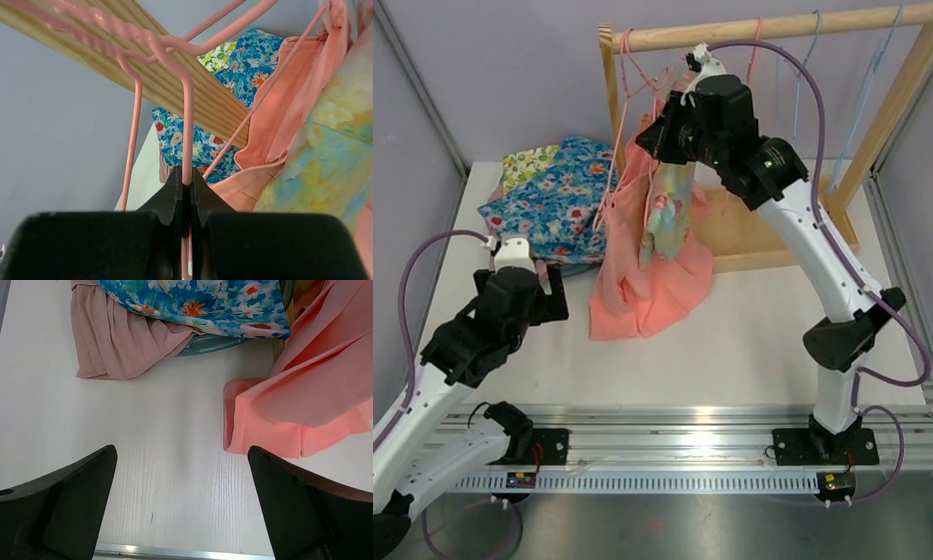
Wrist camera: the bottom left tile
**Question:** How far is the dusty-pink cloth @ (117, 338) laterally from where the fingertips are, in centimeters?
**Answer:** left: 8.5

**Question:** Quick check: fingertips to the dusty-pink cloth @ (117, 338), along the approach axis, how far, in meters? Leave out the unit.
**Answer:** 0.175

